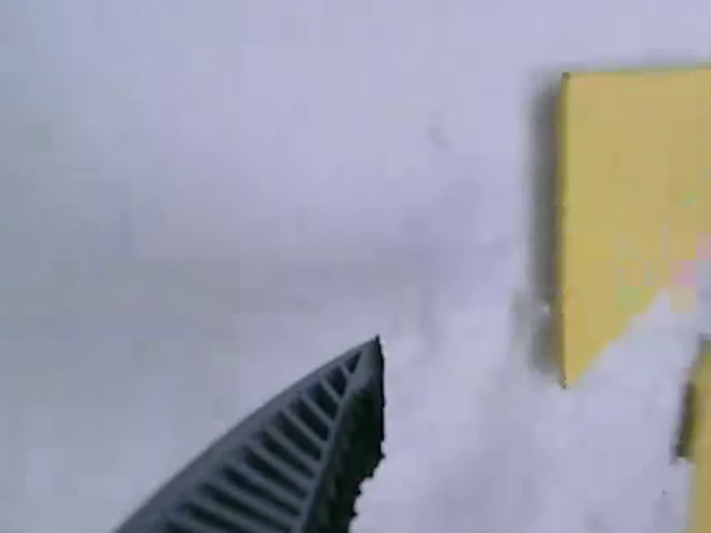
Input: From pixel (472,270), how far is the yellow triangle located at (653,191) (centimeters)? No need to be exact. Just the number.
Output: 4
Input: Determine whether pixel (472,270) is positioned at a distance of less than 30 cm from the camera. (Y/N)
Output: Y
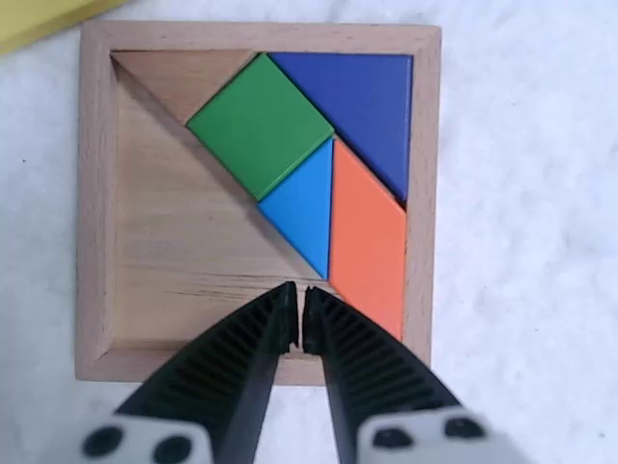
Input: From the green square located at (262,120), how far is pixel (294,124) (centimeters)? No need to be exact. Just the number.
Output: 1
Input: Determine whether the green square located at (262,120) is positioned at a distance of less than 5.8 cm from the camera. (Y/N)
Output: N
